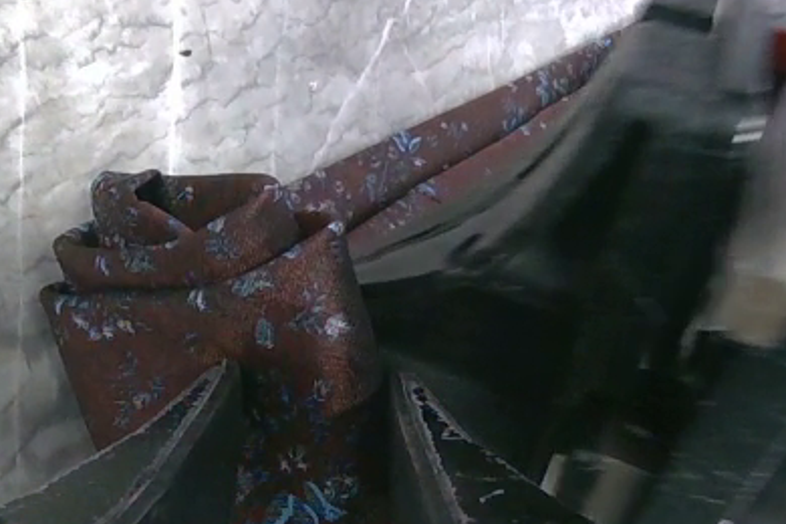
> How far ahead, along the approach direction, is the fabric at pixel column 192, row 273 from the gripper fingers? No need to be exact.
about 0.01 m
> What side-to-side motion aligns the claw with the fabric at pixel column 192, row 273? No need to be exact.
0.02 m to the left
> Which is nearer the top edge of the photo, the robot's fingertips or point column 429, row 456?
the robot's fingertips
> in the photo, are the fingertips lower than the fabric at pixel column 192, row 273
yes
